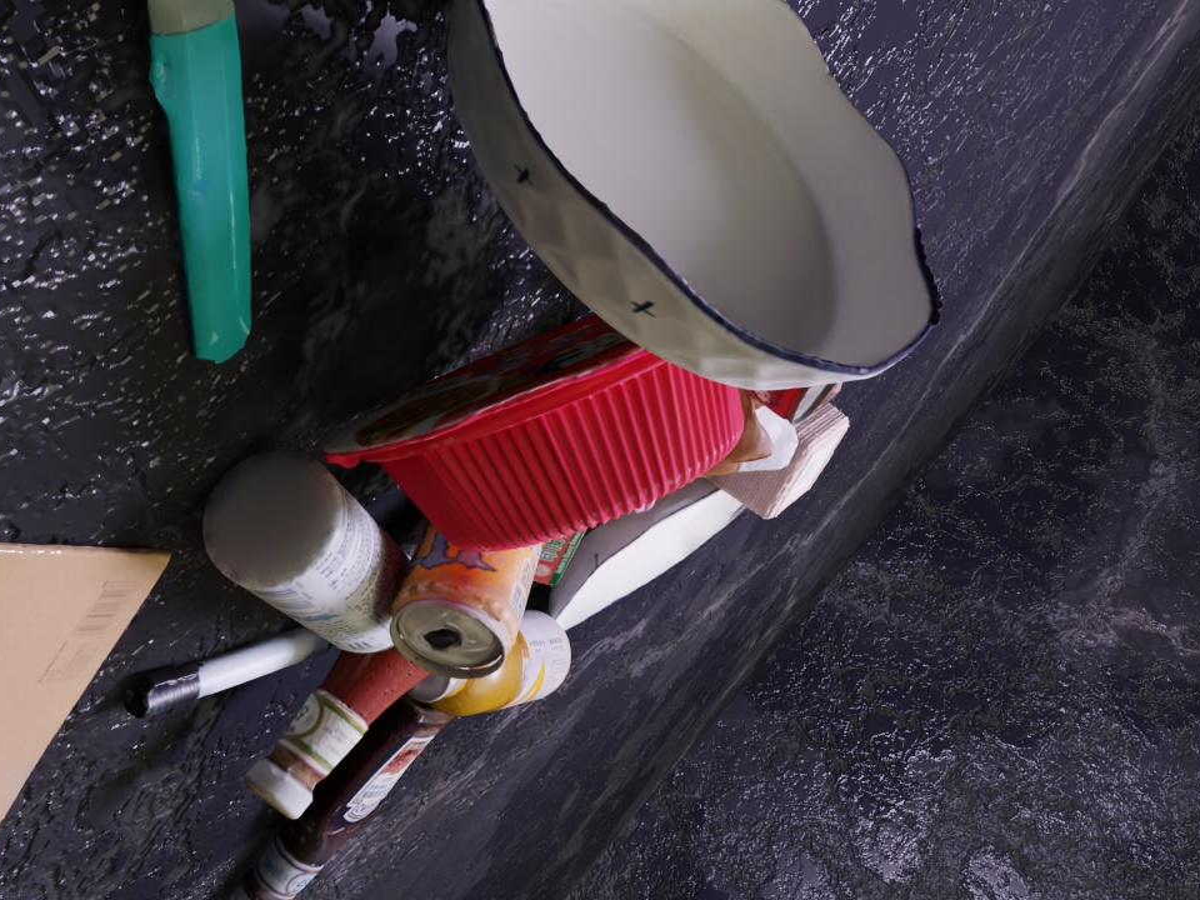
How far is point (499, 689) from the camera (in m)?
0.76
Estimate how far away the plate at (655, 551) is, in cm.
95.6
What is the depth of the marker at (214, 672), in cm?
56.1
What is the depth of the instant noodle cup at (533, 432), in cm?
48.2
